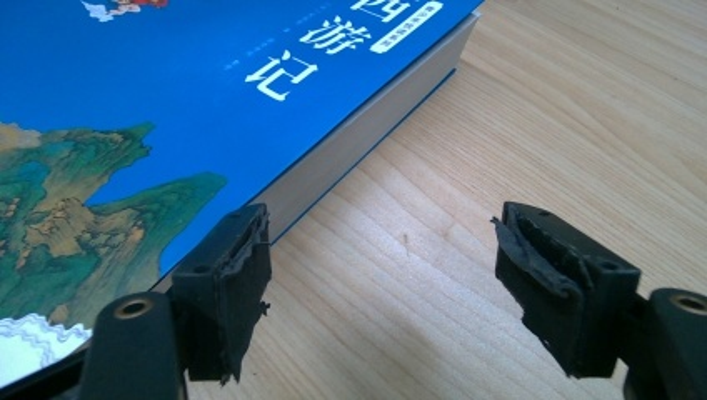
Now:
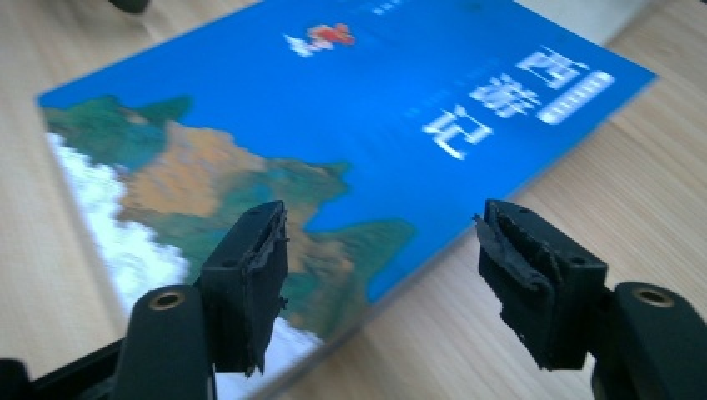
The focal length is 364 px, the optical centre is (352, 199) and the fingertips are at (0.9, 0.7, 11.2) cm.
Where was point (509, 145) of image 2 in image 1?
[337, 79]
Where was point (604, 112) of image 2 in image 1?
[438, 37]
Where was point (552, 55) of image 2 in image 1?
out of view
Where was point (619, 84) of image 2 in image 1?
[448, 9]
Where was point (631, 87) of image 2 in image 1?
[460, 10]
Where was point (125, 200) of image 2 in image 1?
out of view
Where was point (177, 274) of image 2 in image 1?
out of view
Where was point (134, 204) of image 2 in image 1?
out of view
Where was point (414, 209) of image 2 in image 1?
[226, 159]
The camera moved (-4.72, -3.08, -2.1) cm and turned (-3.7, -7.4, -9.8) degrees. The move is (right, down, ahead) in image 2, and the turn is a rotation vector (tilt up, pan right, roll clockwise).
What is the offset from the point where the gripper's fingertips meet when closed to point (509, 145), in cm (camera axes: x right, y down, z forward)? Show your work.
Same point in image 1: (337, 79)
Lens distortion: small
Without the rotation = (337, 79) rotated by (3.7, 7.4, 9.8) degrees = (407, 55)
Shift in x = 407 - 509 = -102 px
Pixels from centre = 407 - 352 = 55 px
Depth = (focal length · move right - pixels from centre · move ahead) / shift = (364 · (-4.72) - 55 · (-2.1)) / (-102) = (-1718.08 - (-115.5)) / (-102) = -1602.58 / (-102) = 15.7 cm
Right of the camera = (x - centre x) · depth / focal length = (509 - 352) · 15.7 / 364 = 6.8 cm
Down from the camera = (y - centre y) · depth / focal length = (145 - 199) · 15.7 / 364 = -2.3 cm
From the fingertips = (right, down, depth) - fingertips = (6.8, -2.3, 15.7) - (0.9, 0.7, 11.2) = (5.9, -3.0, 4.5) cm
If I closed now, would that point be between the fingertips? no
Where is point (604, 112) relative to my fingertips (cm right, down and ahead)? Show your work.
Same point in image 1: (438, 37)
Lens distortion: small
Without the rotation = (438, 37) rotated by (3.7, 7.4, 9.8) degrees = (524, 22)
Shift in y = 22 - 112 = -90 px
Pixels from centre = 22 - 199 = -177 px
Depth = (focal length · move down - pixels from centre · move ahead) / shift = (364 · (-3.08) - (-177) · (-2.1)) / (-90) = (-1121.12 - 371.7) / (-90) = -1492.82 / (-90) = 16.6 cm
Right of the camera = (x - centre x) · depth / focal length = (604 - 352) · 16.6 / 364 = 11.5 cm
Down from the camera = (y - centre y) · depth / focal length = (112 - 199) · 16.6 / 364 = -4.0 cm
From the fingertips = (right, down, depth) - fingertips = (11.5, -4.0, 16.6) - (0.9, 0.7, 11.2) = (10.6, -4.7, 5.4) cm
If I closed now, would that point be between the fingertips? no
